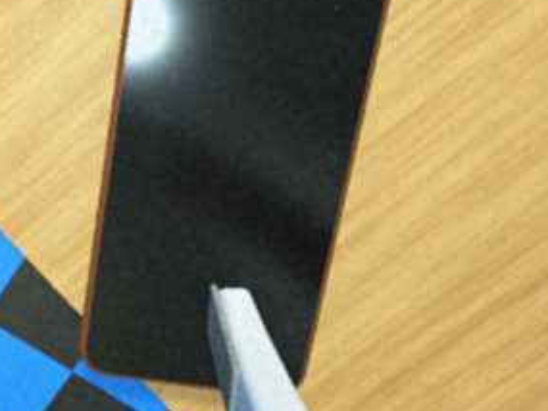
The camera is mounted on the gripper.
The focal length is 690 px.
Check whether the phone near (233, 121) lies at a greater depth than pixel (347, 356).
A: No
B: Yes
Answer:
A
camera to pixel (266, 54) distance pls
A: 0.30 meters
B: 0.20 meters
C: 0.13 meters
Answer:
B
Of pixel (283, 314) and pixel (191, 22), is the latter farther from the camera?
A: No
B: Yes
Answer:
A
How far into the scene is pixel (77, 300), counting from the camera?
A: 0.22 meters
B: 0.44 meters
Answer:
A
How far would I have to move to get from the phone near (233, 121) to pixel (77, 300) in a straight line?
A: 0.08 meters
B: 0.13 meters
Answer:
A
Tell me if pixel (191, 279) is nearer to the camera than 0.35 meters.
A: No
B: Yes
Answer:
B
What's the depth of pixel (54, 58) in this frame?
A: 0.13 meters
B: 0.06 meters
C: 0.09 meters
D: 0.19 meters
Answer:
D
